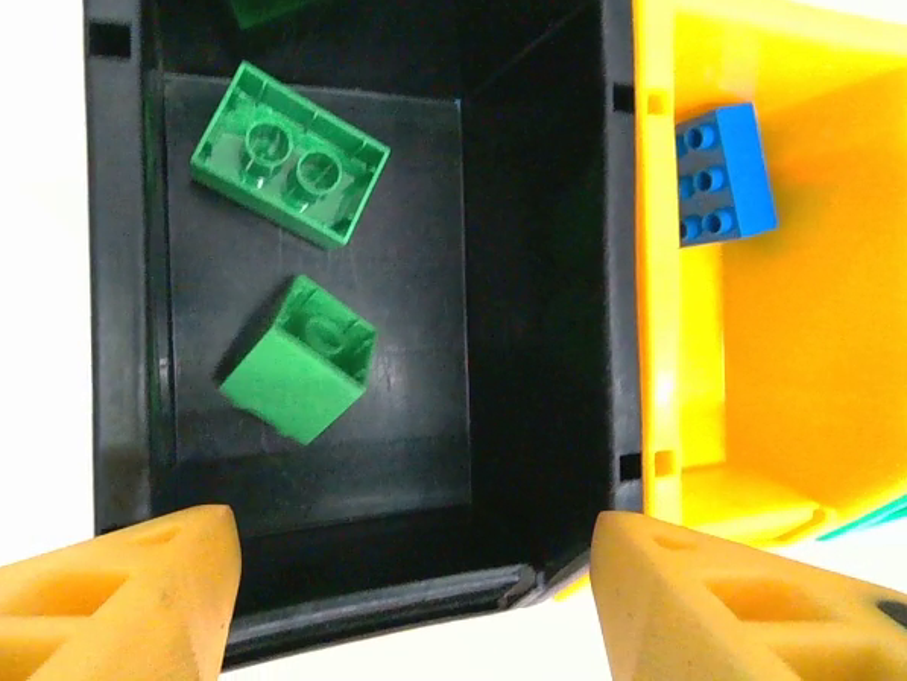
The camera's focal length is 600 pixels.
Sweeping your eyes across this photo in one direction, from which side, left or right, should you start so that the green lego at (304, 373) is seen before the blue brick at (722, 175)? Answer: left
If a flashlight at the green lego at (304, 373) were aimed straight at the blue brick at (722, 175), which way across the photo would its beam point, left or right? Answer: right
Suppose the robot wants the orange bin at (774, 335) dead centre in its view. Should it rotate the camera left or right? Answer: right
